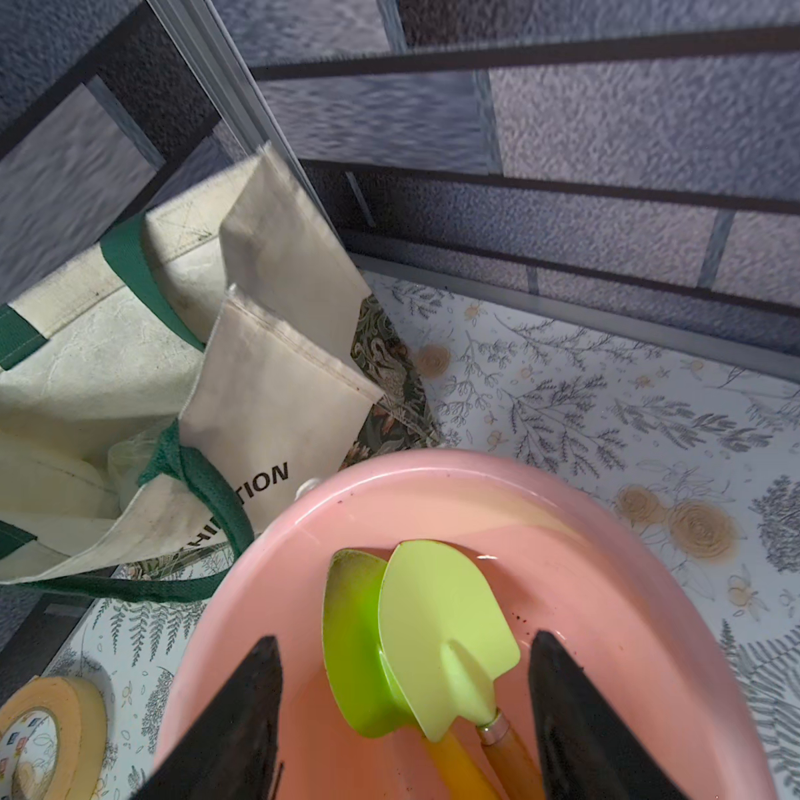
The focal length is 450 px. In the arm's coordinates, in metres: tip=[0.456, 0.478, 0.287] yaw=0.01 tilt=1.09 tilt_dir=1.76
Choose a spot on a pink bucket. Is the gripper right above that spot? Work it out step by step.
Pink bucket: pixel (445, 471)
Spot straight below the gripper: (529, 706)
Offset right in the picture ≈ -0.004 m
Offset up in the picture ≈ 0.072 m
Picture right, in the arm's axes = (cos(yaw), sin(yaw)) = (cos(0.01), sin(0.01)) = (1.000, 0.010)
Picture up, in the arm's axes = (-sin(yaw), cos(yaw)) = (-0.010, 1.000)
Move = offset right · picture right + offset up · picture up = -0.004 · (1.000, 0.010) + 0.072 · (-0.010, 1.000) = (-0.005, 0.072) m
Target = tip + move = (0.456, 0.478) + (-0.005, 0.072) = (0.451, 0.550) m
Distance to move = √((-0.005)² + 0.072²) = 0.072 m
Lined up (within 0.02 m)? 0.072 ≥ 0.02, so no
